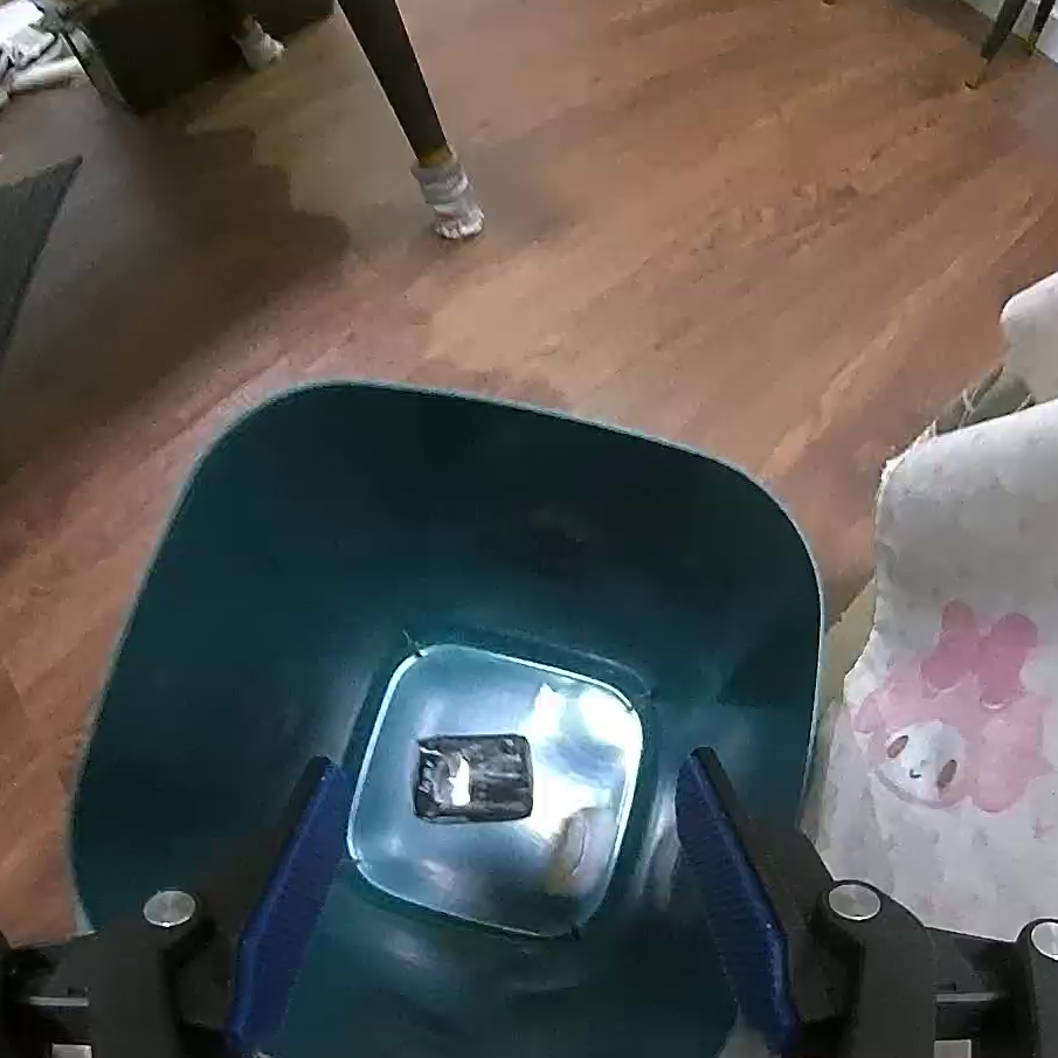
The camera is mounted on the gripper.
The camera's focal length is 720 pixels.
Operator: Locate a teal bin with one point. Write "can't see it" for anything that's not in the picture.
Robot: 279,633
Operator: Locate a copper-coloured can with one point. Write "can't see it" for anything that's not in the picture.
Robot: can't see it
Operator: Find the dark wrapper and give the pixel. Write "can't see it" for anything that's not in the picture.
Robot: 472,779
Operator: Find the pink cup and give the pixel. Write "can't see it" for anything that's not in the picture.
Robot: can't see it
